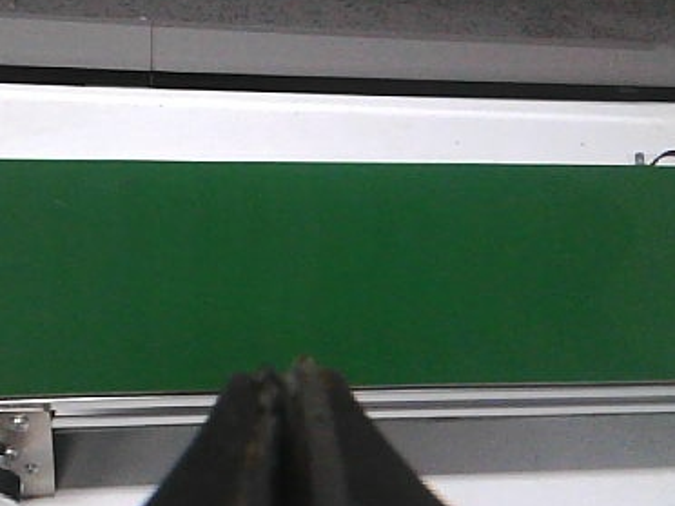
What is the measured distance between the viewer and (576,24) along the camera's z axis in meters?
0.628

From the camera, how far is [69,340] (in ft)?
1.233

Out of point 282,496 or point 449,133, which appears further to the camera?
point 449,133

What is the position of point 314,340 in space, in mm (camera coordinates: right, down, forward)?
(-10, 39, 396)

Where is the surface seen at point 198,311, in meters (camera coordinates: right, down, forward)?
(-0.062, 0.026, 0.398)

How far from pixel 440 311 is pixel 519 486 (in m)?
0.098

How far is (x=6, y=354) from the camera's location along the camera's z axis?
0.366m

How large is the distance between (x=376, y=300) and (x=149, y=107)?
0.268 metres

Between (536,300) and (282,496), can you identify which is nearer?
(282,496)

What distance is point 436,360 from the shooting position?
39.9cm

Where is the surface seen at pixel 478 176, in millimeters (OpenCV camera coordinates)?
(77, -42, 492)

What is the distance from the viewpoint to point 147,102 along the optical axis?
61.1cm

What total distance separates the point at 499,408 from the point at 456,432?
6.1 centimetres

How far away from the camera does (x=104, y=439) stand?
425 mm

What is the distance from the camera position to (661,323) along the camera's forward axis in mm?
434

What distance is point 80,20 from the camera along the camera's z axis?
0.582 m

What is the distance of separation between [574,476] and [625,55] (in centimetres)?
33.7

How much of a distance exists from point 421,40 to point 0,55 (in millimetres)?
291

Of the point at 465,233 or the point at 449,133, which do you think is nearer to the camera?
the point at 465,233

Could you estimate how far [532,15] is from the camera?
617 millimetres

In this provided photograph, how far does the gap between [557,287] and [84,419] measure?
23.0cm

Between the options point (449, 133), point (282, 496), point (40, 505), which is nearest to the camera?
point (282, 496)

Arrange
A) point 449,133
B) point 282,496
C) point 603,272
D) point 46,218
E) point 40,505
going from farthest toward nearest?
point 449,133, point 603,272, point 46,218, point 40,505, point 282,496
